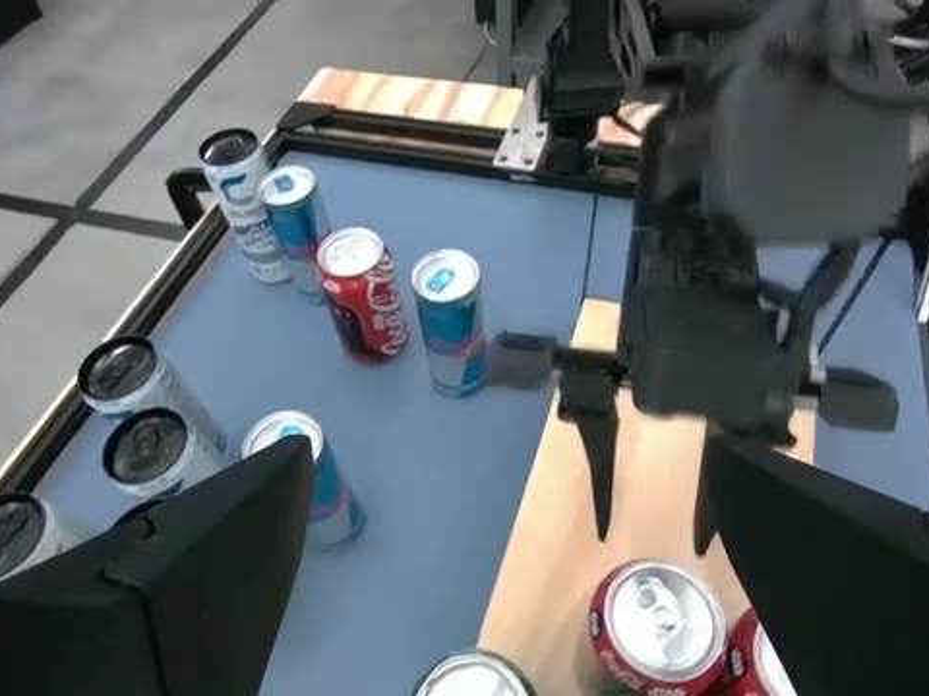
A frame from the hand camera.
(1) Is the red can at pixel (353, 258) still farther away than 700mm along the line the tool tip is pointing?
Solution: no
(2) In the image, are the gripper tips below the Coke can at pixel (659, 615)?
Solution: no
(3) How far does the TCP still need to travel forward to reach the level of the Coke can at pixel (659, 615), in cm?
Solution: 13.2cm
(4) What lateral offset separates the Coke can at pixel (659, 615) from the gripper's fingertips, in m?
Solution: 0.086m to the right
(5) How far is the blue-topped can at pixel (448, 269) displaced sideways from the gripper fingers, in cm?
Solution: 1.3cm to the left
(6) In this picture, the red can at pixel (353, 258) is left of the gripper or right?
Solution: left
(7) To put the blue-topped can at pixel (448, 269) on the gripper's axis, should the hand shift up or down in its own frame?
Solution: down
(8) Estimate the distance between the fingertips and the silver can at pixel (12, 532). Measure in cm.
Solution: 37.4cm
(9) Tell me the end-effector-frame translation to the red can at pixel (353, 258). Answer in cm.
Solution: 9.2cm to the left, 5.0cm down, 41.8cm forward
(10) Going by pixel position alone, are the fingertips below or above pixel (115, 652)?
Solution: above
